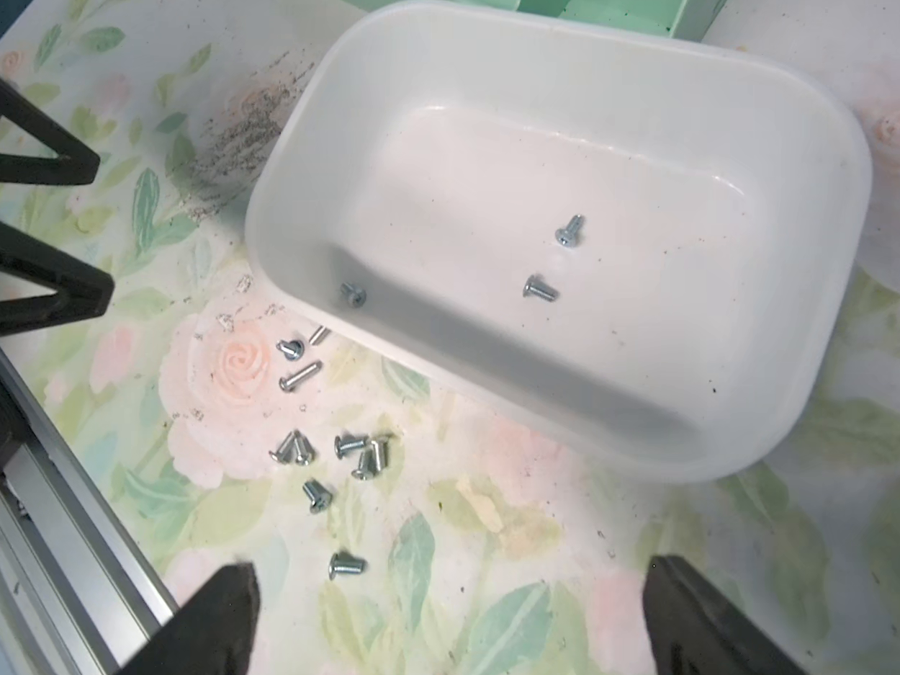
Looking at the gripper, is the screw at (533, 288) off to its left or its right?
Right.

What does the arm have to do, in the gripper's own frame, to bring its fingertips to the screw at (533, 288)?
51 millimeters to the right, 23 millimeters down, 172 millimeters forward.

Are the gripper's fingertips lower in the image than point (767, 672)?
No.

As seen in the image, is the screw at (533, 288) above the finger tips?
Yes.

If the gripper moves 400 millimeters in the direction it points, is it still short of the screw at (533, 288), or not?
No.

